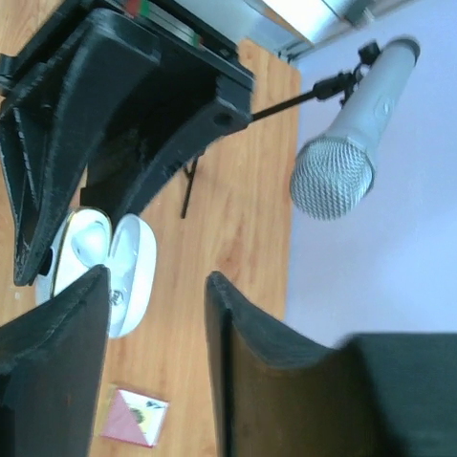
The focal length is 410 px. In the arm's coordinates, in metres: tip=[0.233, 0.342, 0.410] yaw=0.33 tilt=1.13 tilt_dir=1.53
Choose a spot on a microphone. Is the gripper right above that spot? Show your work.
Microphone: at (336, 162)
Going straight down, the gripper lands at: (120, 277)
Error right in the picture ≈ 0.128 m
Error up in the picture ≈ 0.066 m
Picture right, in the arm's axes = (cos(yaw), sin(yaw)) = (cos(0.33), sin(0.33)) = (0.946, 0.324)
Picture up, in the arm's axes = (-sin(yaw), cos(yaw)) = (-0.324, 0.946)
Move = error right × picture right + error up × picture up = 0.128 × (0.946, 0.324) + 0.066 × (-0.324, 0.946) = (0.100, 0.104) m
Goal = tip + move = (0.233, 0.342) + (0.100, 0.104) = (0.333, 0.446) m
Length of the move = √(0.100² + 0.104²) = 0.144 m
Lined up (within 0.02 m)? 0.144 ≥ 0.02, so no
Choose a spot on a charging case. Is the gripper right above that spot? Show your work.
Charging case: at (88, 246)
Going straight down, the gripper lands at: (120, 277)
Error right in the picture ≈ -0.011 m
Error up in the picture ≈ 0.013 m
Picture right, in the arm's axes = (cos(yaw), sin(yaw)) = (cos(0.33), sin(0.33)) = (0.946, 0.324)
Picture up, in the arm's axes = (-sin(yaw), cos(yaw)) = (-0.324, 0.946)
Move = error right × picture right + error up × picture up = -0.011 × (0.946, 0.324) + 0.013 × (-0.324, 0.946) = (-0.015, 0.009) m
Goal = tip + move = (0.233, 0.342) + (-0.015, 0.009) = (0.218, 0.351) m
Length of the move = √((-0.015)² + 0.009²) = 0.017 m
Lined up (within 0.02 m)? 0.017 < 0.02, so yes
